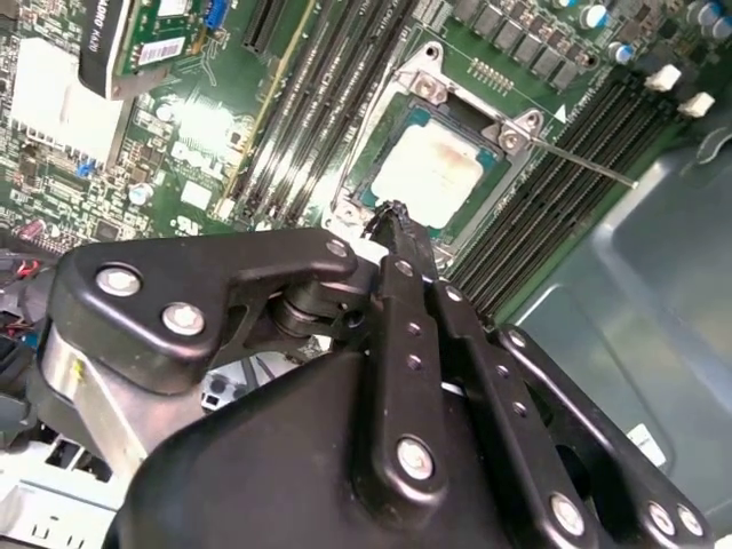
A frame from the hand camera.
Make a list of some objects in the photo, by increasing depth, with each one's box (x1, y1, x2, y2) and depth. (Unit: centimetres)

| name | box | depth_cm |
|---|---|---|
| green circuit board | [119, 0, 206, 74] | 15.8 |
| white plastic connector | [645, 64, 682, 92] | 18.2 |
| black memory slot | [242, 0, 286, 55] | 18.6 |
| white plastic connector | [678, 92, 715, 118] | 18.7 |
| blue capacitor | [607, 42, 635, 65] | 18.8 |
| green expansion card | [0, 0, 732, 316] | 20.8 |
| green circuit board | [0, 0, 730, 270] | 21.2 |
| blue capacitor | [75, 160, 95, 177] | 22.4 |
| black memory slot | [451, 71, 675, 315] | 22.8 |

